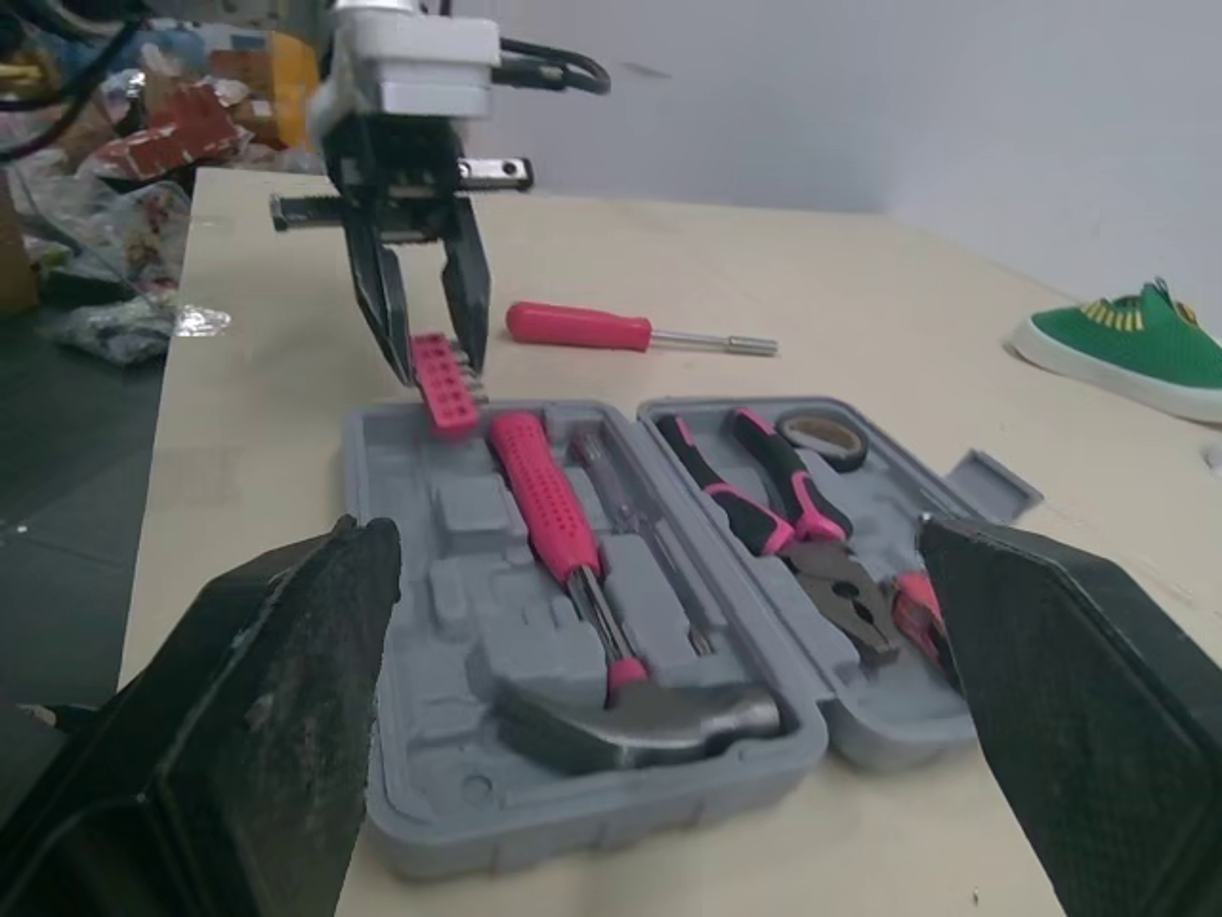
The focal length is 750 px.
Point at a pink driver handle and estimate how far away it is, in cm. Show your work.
Location: (562, 535)
Opposite edges: (520, 509), (569, 487)
Size in the image = sqrt((569 - 520)^2 + (509 - 487)^2) = 54 px
Real size: about 2.0 cm
Distance = focal length * real size / size in the image = 750 * 2.0 / 54 = 27.8 cm
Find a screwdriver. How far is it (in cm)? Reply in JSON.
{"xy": [537, 323], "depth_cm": 43.4}
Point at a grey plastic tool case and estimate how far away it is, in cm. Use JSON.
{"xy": [461, 803], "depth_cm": 17.8}
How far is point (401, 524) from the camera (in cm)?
26.1
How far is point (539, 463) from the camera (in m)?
0.288
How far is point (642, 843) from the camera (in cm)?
18.3
